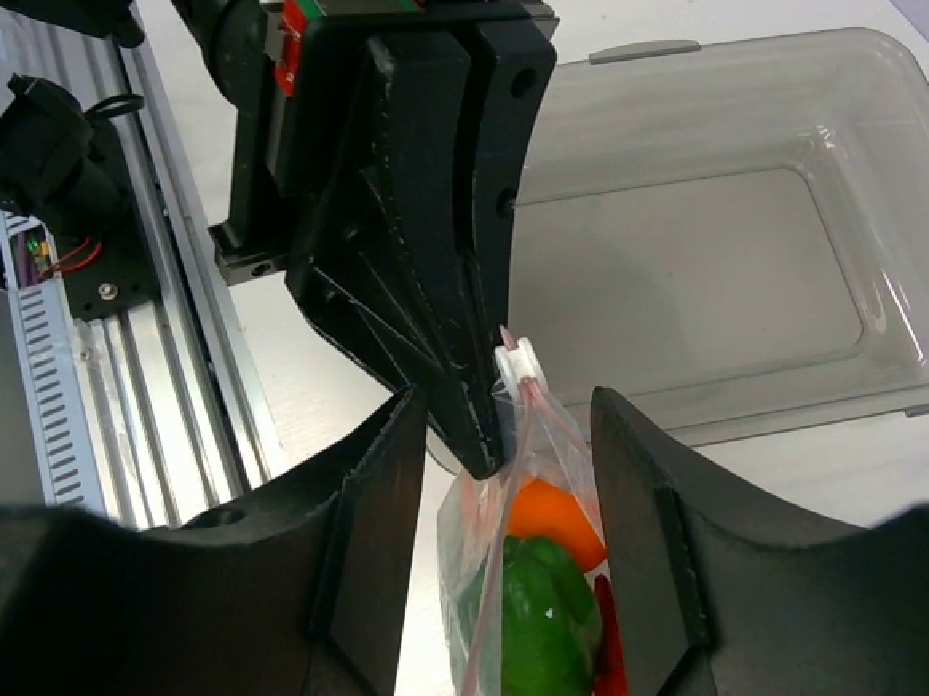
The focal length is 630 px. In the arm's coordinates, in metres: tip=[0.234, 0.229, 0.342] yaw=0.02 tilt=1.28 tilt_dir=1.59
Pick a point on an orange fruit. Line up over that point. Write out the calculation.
Orange fruit: pixel (545, 511)
Spot straight below the gripper: (507, 435)
Gap right in the image ≈ 0.021 m
Gap up in the image ≈ 0.002 m
Image right, in the arm's axes = (cos(yaw), sin(yaw)) = (cos(0.02), sin(0.02)) = (1.000, 0.020)
Image up, in the arm's axes = (-sin(yaw), cos(yaw)) = (-0.020, 1.000)
Move = gap right × image right + gap up × image up = 0.021 × (1.000, 0.020) + 0.002 × (-0.020, 1.000) = (0.021, 0.002) m
Goal = tip + move = (0.234, 0.229) + (0.021, 0.002) = (0.255, 0.231) m
Length of the move = √(0.021² + 0.002²) = 0.021 m
Lined up already (within 0.02 m)? 0.021 ≥ 0.02, so no
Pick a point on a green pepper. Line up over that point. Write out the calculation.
Green pepper: pixel (551, 628)
Spot straight below the gripper: (507, 435)
Gap right in the image ≈ 0.022 m
Gap up in the image ≈ -0.060 m
Image right, in the arm's axes = (cos(yaw), sin(yaw)) = (cos(0.02), sin(0.02)) = (1.000, 0.020)
Image up, in the arm's axes = (-sin(yaw), cos(yaw)) = (-0.020, 1.000)
Move = gap right × image right + gap up × image up = 0.022 × (1.000, 0.020) + (-0.060) × (-0.020, 1.000) = (0.023, -0.060) m
Goal = tip + move = (0.234, 0.229) + (0.023, -0.060) = (0.257, 0.169) m
Length of the move = √(0.023² + (-0.060)²) = 0.064 m
Lined up already (within 0.02 m)? 0.064 ≥ 0.02, so no
